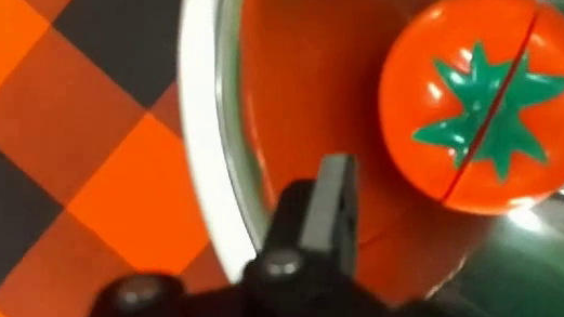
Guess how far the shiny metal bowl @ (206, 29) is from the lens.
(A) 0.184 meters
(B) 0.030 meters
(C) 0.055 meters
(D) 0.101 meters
A

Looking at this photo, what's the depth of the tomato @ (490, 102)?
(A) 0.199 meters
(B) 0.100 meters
A

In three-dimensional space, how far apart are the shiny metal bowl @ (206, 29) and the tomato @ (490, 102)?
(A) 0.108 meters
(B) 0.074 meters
B

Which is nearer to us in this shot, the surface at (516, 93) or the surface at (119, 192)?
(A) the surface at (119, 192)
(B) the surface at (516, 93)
B

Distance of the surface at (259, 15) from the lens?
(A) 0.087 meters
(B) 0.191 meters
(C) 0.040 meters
B

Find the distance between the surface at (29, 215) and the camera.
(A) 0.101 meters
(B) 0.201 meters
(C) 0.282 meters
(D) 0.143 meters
C

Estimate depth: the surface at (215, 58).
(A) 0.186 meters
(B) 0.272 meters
A

